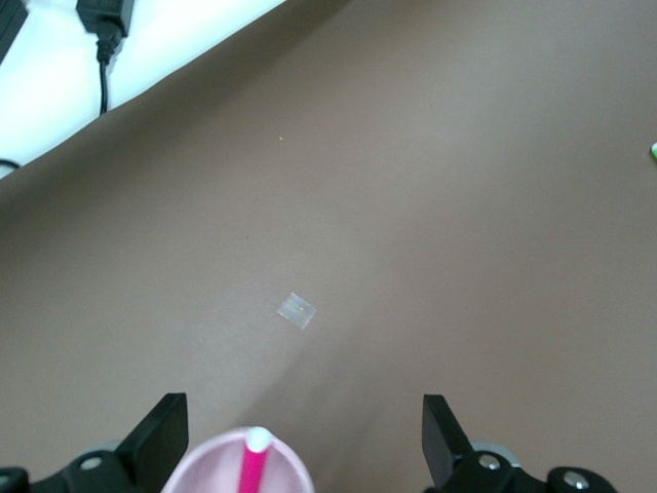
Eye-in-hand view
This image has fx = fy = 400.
[request] Looking at the picture, what's the actual width of the small tape scrap at x=295, y=308? Give it in meters. No need to be exact. Number only.
[reply] 0.03
[request] What depth does the camera see the pink marker at? Give it in meters. No need to be exact. Number only.
[reply] 0.23
